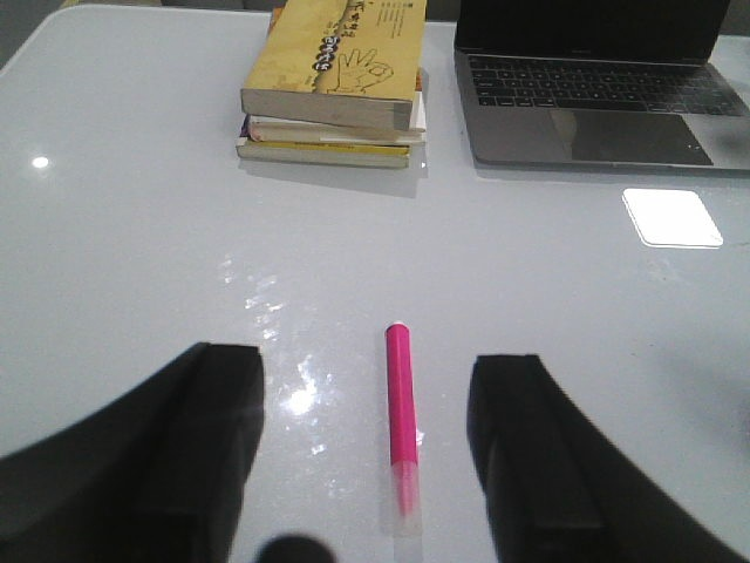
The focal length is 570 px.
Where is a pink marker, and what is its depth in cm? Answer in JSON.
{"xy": [404, 463], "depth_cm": 31.7}
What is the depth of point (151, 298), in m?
0.402
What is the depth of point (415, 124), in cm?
50.4
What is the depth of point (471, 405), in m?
0.109
